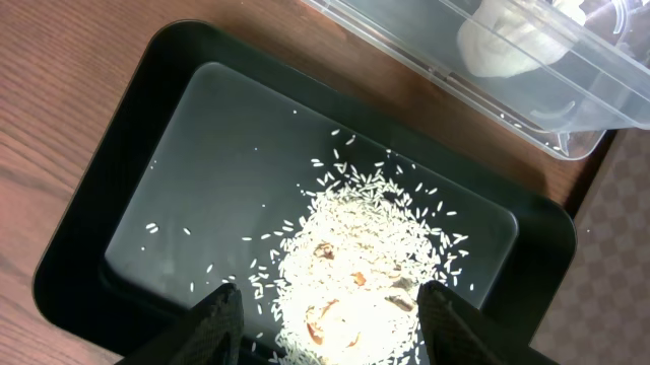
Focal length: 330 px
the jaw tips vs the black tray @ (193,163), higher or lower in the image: Lower
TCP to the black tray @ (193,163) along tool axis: 12.9 cm
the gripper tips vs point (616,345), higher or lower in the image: Higher
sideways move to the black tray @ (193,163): Left by 8.8 cm
